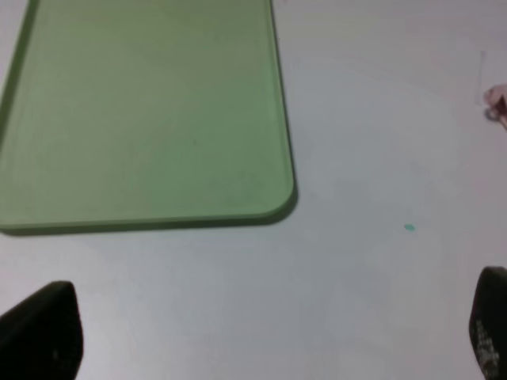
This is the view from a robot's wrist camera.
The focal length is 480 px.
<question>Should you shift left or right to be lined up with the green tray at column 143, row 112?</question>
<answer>left</answer>
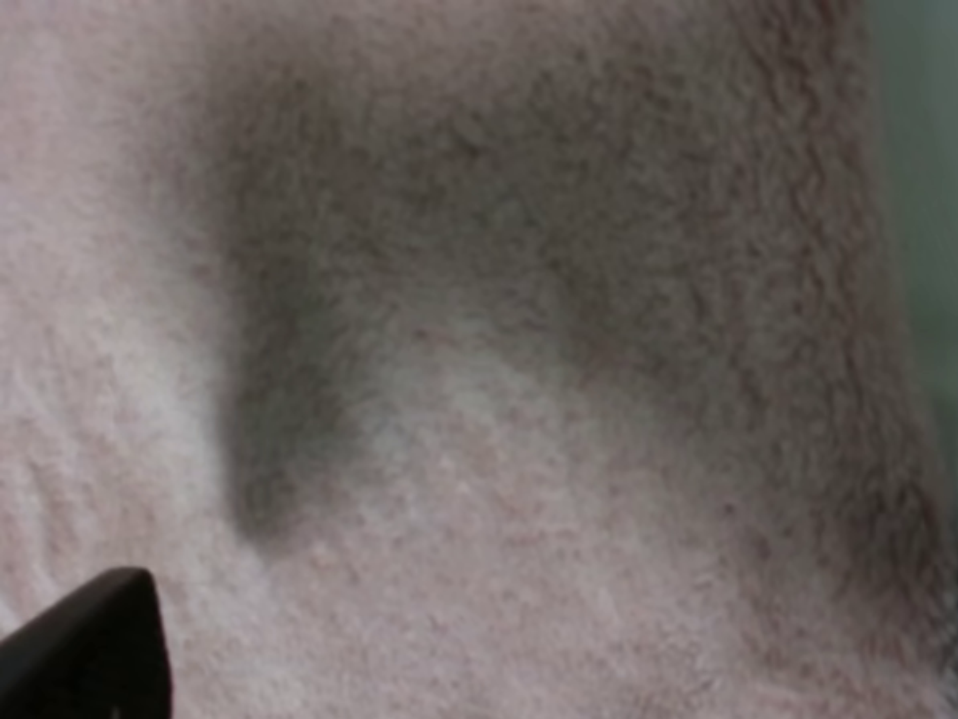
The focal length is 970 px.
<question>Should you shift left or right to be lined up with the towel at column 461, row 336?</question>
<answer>left</answer>
